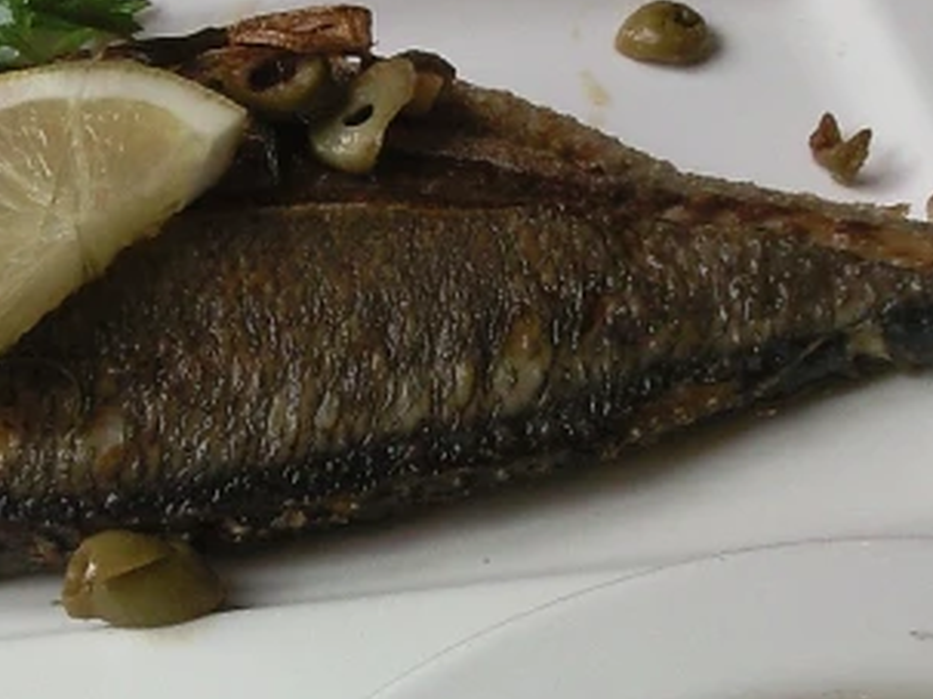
<question>Actual length of the green olive @ (x=140, y=580), please. Use millimeters. Number only.</question>
<answer>23</answer>
<question>Estimate the camera's range to the green olive @ (x=140, y=580). Use millimeters. Number only.</question>
<answer>310</answer>
<question>Find the depth of the lemon slice. Use millimeters. Number only.</question>
<answer>318</answer>
